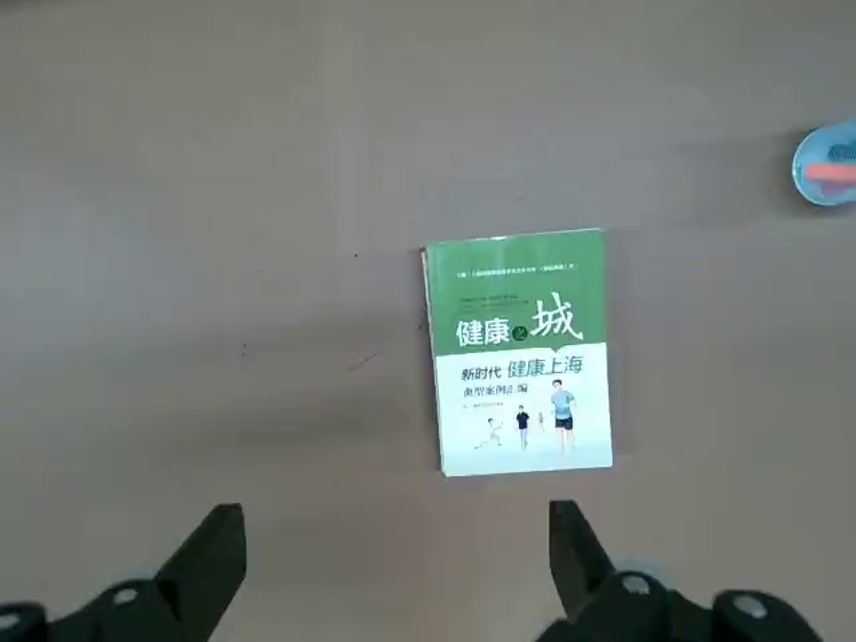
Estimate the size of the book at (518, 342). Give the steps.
True span ≈ 23.7 cm
Edges: (512, 237), (526, 471)
Apparent span = √((526 − 512)² + (471 − 237)²) = 234 px
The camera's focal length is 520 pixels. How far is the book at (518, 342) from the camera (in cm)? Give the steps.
Depth = focal length × true span ÷ apparent span = 520 × 23.7 ÷ 234 = 52.7 cm
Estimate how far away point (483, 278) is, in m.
0.509
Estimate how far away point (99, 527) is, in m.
0.579
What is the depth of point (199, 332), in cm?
55.8
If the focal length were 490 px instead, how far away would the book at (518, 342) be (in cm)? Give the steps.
Depth = focal length × true span ÷ apparent span = 490 × 23.7 ÷ 234 = 49.6 cm
